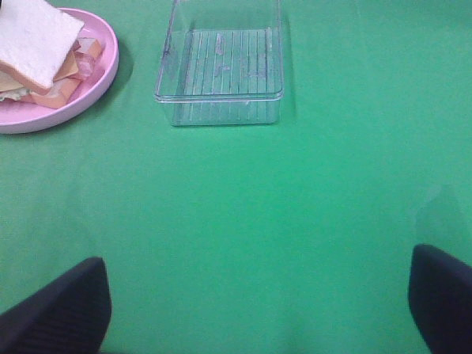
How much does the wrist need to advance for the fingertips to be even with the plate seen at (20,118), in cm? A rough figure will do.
Something like 34 cm.
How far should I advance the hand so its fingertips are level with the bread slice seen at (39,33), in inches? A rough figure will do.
15 in or so.
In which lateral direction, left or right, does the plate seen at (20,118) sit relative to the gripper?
My answer: left.
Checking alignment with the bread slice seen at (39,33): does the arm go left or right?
Hmm, left.
